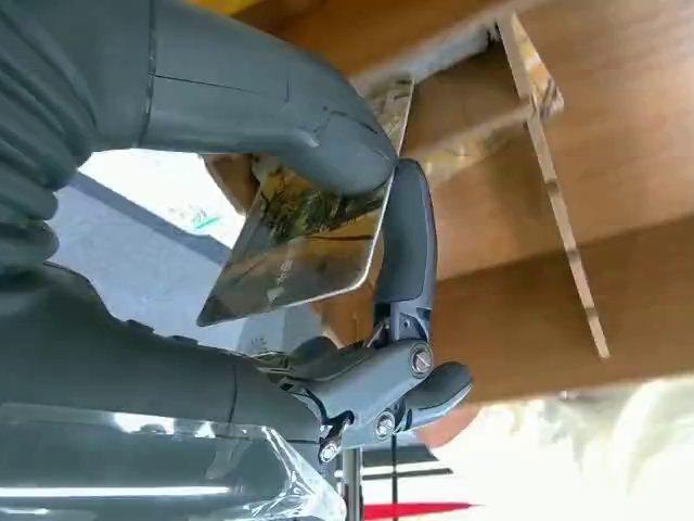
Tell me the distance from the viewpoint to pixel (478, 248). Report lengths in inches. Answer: 9.1 in
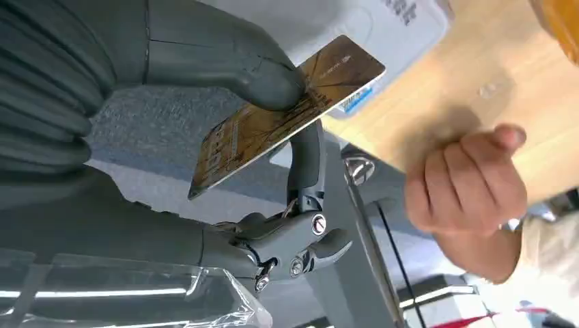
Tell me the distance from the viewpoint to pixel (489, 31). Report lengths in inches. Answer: 7.7 in
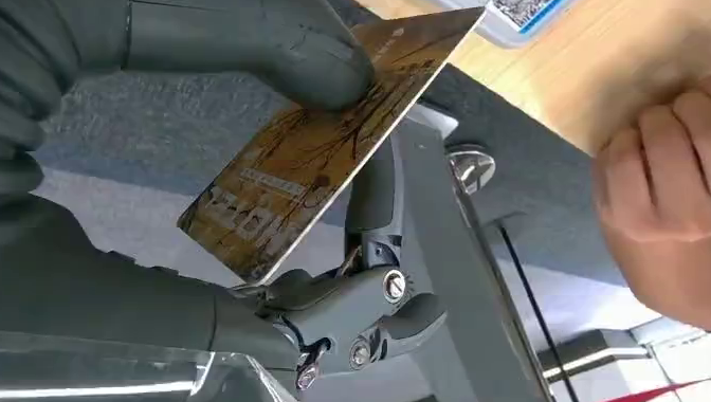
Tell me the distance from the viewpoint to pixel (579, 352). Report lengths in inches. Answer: 176.1 in
